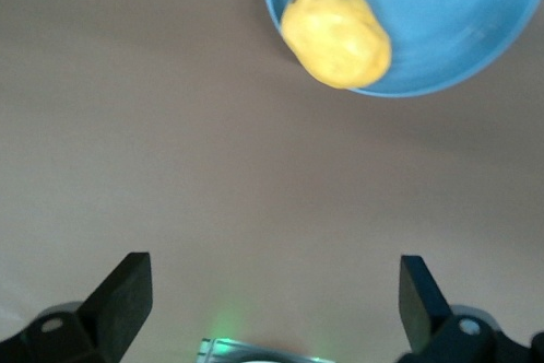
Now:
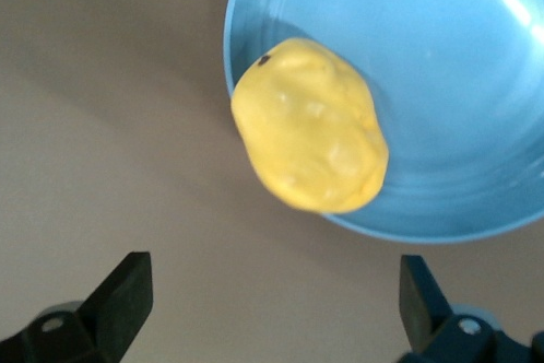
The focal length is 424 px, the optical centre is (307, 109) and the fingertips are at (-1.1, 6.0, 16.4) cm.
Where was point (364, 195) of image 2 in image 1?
[379, 67]
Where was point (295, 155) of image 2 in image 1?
[329, 52]
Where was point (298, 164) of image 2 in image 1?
[332, 57]
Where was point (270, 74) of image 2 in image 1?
[300, 7]
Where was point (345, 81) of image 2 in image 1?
out of view
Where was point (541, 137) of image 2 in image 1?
out of view
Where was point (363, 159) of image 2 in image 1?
[372, 43]
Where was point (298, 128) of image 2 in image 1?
[327, 34]
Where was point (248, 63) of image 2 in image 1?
[283, 4]
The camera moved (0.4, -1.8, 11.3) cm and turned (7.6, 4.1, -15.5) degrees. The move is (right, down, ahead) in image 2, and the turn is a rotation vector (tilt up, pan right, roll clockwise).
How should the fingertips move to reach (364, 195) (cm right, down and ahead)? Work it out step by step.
Same point in image 1: (379, 67)
Lens distortion: small
Corrected for the turn = (379, 67) rotated by (-7.6, -4.1, 15.5) degrees = (349, 139)
Disparity in y = 139 - 195 = -56 px
Pixels from centre = 139 - 109 = 30 px
Depth = (focal length * move down - pixels from centre * move ahead) / disparity = (424 * (-1.8) - 30 * 11.3) / (-56) = (-763.2 - 339) / (-56) = -1102.2 / (-56) = 19.7 cm
Right of the camera = (x - centre x) * depth / focal length = (364 - 307) * 19.7 / 424 = 2.6 cm
Down from the camera = (y - centre y) * depth / focal length = (195 - 109) * 19.7 / 424 = 4.0 cm
Offset = (right, down, depth) - fingertips = (2.6, 4.0, 19.7) - (-1.1, 6.0, 16.4) = (3.7, -2.0, 3.3) cm
Between the fingers? no
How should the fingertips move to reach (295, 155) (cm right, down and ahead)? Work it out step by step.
Same point in image 1: (329, 52)
Lens distortion: small
Corrected for the turn = (329, 52) rotated by (-7.6, -4.1, 15.5) degrees = (306, 112)
Disparity in y = 112 - 155 = -43 px
Pixels from centre = 112 - 109 = 3 px
Depth = (focal length * move down - pixels from centre * move ahead) / disparity = (424 * (-1.8) - 3 * 11.3) / (-43) = (-763.2 - 33.9) / (-43) = -797.1 / (-43) = 18.5 cm
Right of the camera = (x - centre x) * depth / focal length = (295 - 307) * 18.5 / 424 = -0.5 cm
Down from the camera = (y - centre y) * depth / focal length = (155 - 109) * 18.5 / 424 = 2.0 cm
Offset = (right, down, depth) - fingertips = (-0.5, 2.0, 18.5) - (-1.1, 6.0, 16.4) = (0.6, -4.0, 2.1) cm
Between the fingers? no
